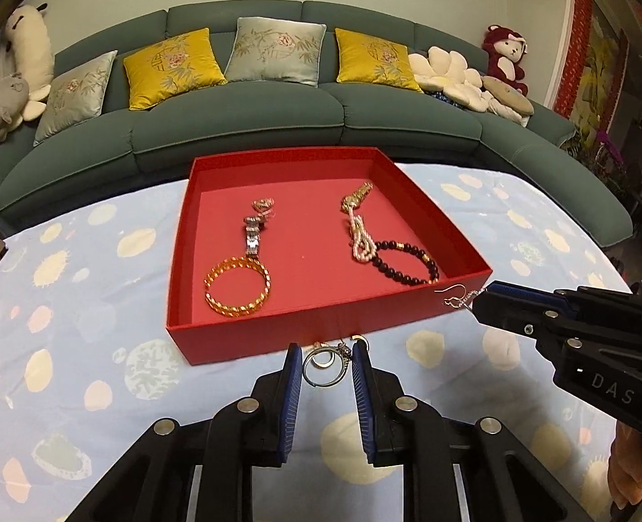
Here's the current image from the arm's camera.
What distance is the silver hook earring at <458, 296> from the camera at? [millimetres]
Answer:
205 millimetres
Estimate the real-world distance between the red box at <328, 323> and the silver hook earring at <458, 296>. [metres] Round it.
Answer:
0.11 metres
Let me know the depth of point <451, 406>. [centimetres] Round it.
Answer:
16 centimetres
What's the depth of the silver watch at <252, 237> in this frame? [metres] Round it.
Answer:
0.26 metres
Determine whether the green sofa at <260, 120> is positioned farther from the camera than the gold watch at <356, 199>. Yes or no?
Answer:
Yes
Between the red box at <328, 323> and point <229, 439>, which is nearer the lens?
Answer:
Point <229, 439>
